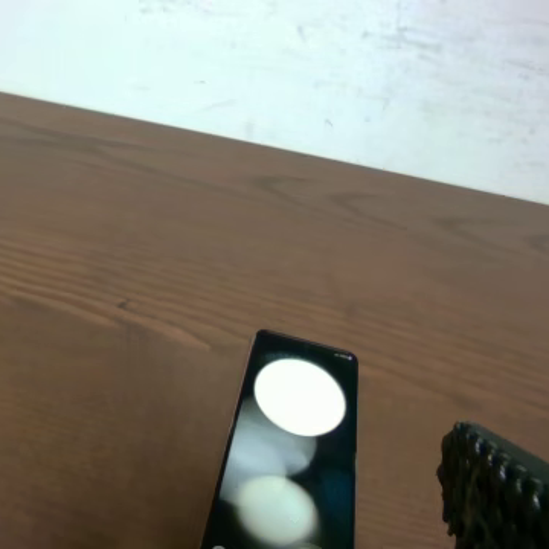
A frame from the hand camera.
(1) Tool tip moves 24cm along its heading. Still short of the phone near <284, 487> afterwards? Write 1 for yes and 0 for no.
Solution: 0
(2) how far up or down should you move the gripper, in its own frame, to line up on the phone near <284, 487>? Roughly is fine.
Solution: Offset is 13cm down.
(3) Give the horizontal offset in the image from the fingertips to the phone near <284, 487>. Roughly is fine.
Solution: 4cm right or so.
